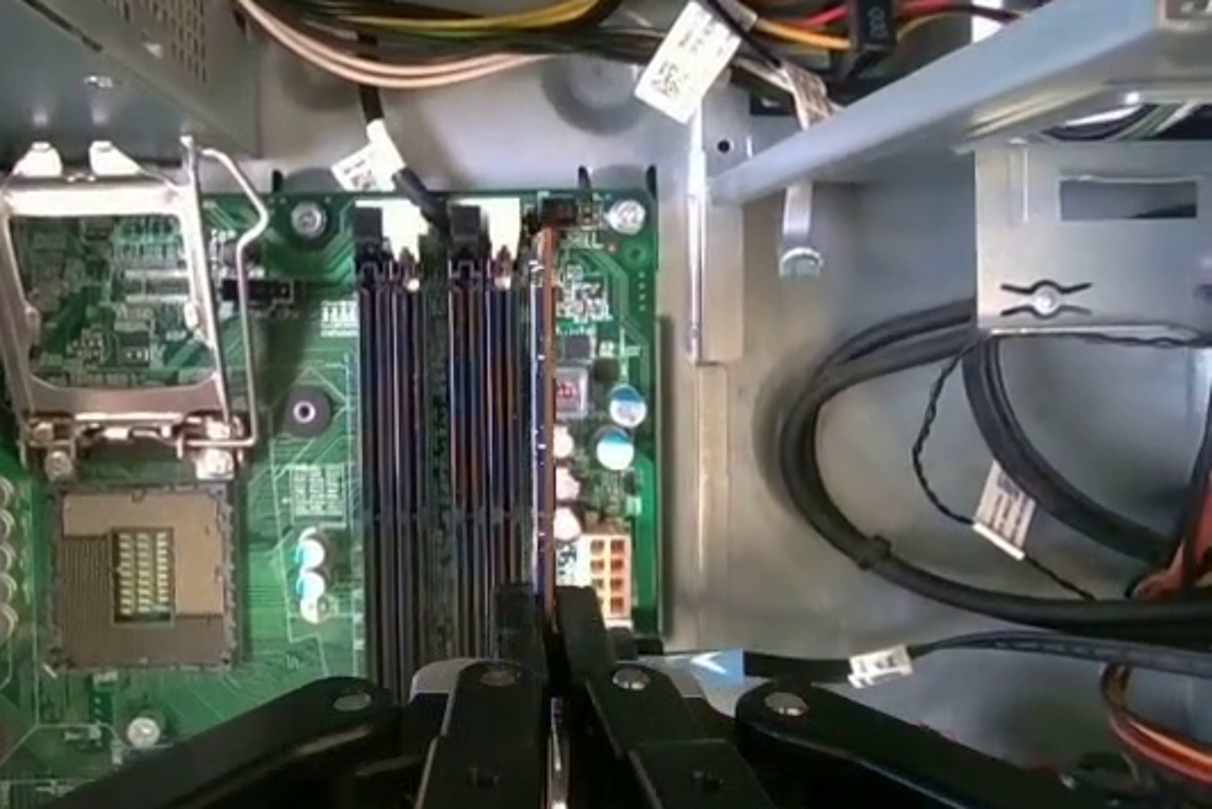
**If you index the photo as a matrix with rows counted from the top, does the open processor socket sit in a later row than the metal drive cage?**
Yes.

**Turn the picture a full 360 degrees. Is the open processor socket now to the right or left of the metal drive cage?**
Left.

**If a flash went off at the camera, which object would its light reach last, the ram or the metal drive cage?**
The ram.

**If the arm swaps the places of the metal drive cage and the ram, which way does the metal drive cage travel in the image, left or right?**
Left.

